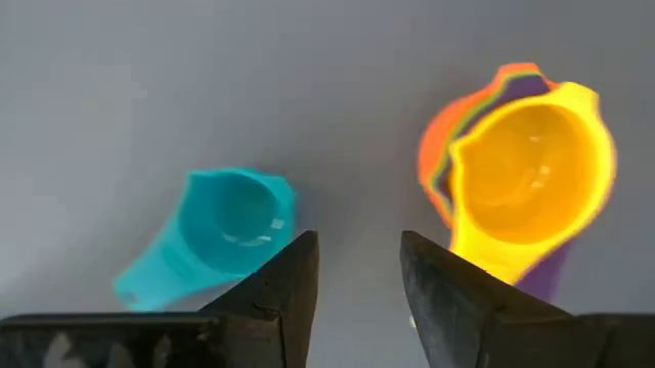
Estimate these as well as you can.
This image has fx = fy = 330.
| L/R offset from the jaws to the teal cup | 7.5 centimetres to the left |
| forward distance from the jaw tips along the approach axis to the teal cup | 8.7 centimetres |
